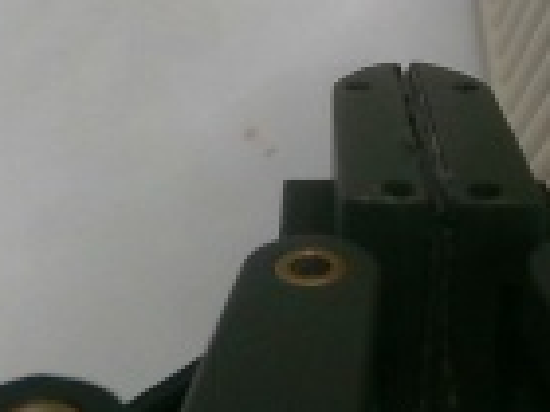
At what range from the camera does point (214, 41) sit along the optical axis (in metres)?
0.133

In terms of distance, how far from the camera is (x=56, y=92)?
0.129 m

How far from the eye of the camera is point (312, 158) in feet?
0.414

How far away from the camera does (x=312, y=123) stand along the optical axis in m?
0.128

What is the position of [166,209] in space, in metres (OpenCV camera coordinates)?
(-0.015, 0.000, 0.123)

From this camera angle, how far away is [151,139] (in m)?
0.127

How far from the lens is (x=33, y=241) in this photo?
121 millimetres

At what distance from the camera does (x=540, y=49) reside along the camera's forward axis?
102 mm

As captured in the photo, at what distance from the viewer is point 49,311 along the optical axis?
0.387 ft

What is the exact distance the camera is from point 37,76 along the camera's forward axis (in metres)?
0.130

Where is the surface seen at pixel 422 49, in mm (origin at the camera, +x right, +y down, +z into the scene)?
(23, -25, 132)

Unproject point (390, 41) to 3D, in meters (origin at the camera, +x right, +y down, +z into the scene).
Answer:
(0.018, -0.026, 0.133)
